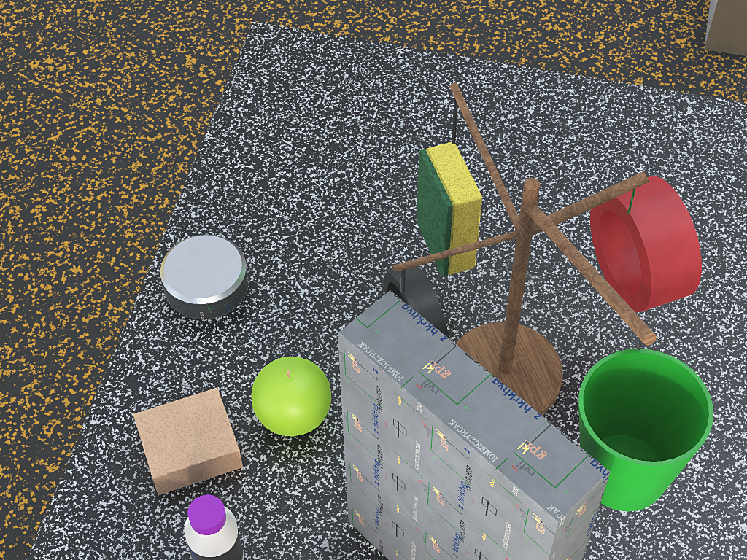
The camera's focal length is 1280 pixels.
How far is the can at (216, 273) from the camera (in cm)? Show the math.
True size ≈ 8.3 cm
Edges: (163, 285), (246, 268)
Apparent size = √((246 - 163)² + (285 - 268)²) = 85 px
Distance from the camera = focal length · true size / apparent size = 1280 · 8.3 / 85 = 125.0 cm
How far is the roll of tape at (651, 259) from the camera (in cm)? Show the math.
True size ≈ 10.1 cm
Edges: (628, 192), (666, 302)
Apparent size = √((666 - 628)² + (302 - 192)²) = 116 px
Distance from the camera = focal length · true size / apparent size = 1280 · 10.1 / 116 = 111.4 cm
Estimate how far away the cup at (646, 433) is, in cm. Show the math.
True size ≈ 11.4 cm
Edges: (644, 349), (648, 506)
Apparent size = √((648 - 644)² + (506 - 349)²) = 157 px
Distance from the camera = focal length · true size / apparent size = 1280 · 11.4 / 157 = 92.9 cm
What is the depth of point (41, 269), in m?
2.311
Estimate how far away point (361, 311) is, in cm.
127.7
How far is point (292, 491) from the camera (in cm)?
116.4
